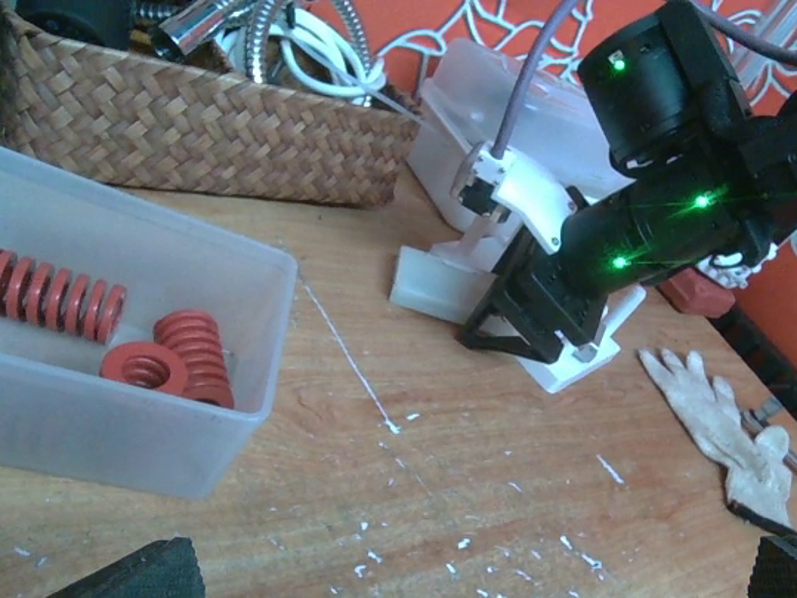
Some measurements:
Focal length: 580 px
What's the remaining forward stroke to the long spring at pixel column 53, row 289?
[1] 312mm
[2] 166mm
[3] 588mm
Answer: [2] 166mm
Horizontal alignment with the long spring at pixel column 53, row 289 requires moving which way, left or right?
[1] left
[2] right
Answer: [1] left
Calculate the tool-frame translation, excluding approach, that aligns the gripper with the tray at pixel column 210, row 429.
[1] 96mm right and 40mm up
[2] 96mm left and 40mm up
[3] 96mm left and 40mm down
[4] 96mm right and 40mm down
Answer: [3] 96mm left and 40mm down
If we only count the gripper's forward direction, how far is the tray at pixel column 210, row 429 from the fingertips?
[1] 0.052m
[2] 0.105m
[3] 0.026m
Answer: [2] 0.105m
